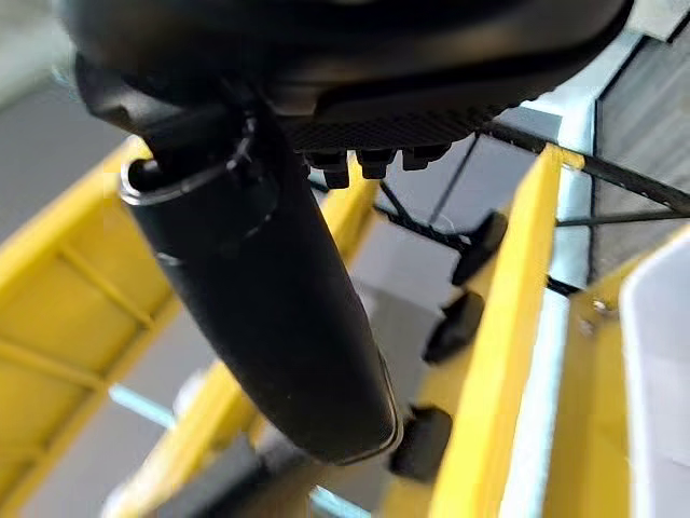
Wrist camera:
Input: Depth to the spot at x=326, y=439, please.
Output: ~83 mm
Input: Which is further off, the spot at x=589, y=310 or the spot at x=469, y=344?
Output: the spot at x=589, y=310
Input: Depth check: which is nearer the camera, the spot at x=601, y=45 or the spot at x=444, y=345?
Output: the spot at x=601, y=45
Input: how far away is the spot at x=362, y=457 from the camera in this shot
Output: ~95 mm
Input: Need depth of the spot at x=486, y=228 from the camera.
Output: ~787 mm
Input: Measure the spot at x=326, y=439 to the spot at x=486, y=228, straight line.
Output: ~800 mm
